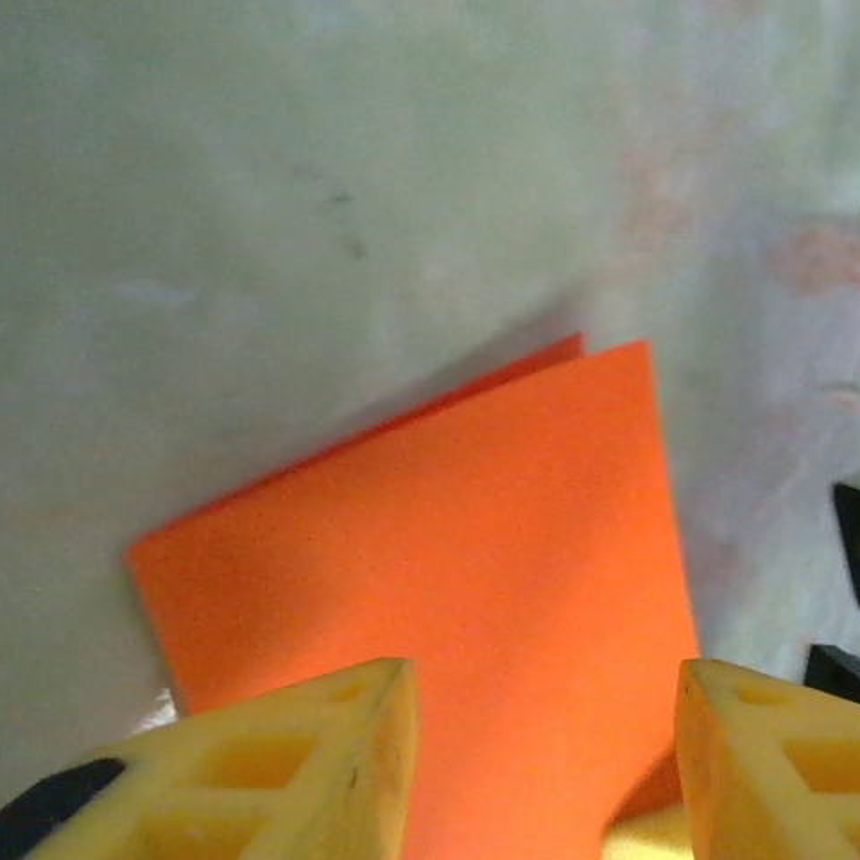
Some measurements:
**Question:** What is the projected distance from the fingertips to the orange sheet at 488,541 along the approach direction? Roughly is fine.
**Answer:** 4 cm

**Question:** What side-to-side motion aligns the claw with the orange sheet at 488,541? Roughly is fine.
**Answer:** left: 1 cm

